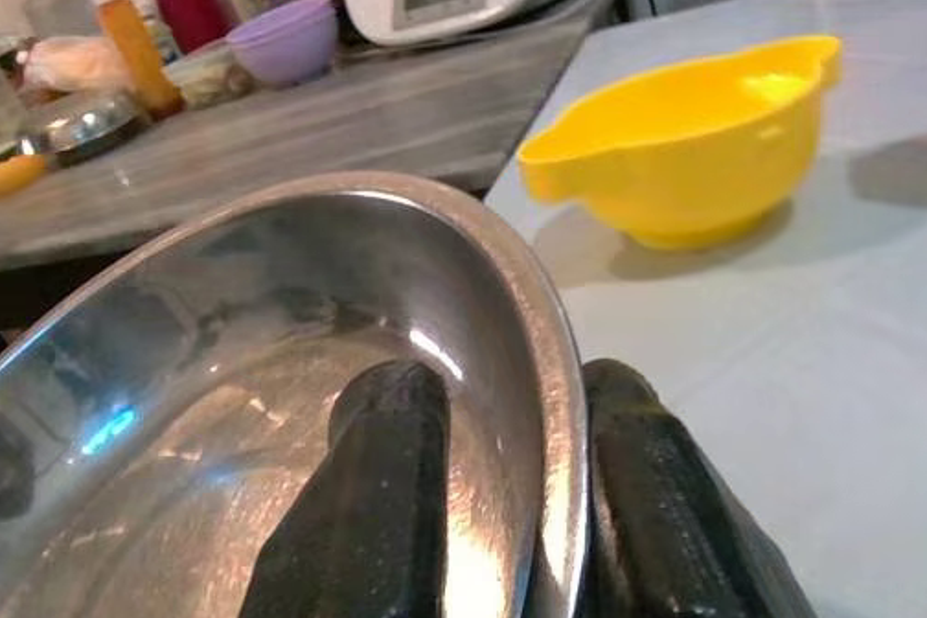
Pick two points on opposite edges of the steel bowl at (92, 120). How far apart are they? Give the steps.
Physical span ≈ 15.0 cm
Edge pixels: (22, 150), (136, 103)
Span in pixels = √((136 - 22)² + (150 - 103)²) = 123 px
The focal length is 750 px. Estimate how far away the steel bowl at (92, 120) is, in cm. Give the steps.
Distance = focal length × physical span / span in pixels = 750 × 15.0 / 123 = 91.5 cm
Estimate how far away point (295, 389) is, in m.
0.171
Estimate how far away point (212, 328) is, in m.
0.178
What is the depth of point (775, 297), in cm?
25.9
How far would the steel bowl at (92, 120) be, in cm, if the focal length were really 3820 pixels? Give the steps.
Distance = focal length × physical span / span in pixels = 3820 × 15.0 / 123 = 465.9 cm
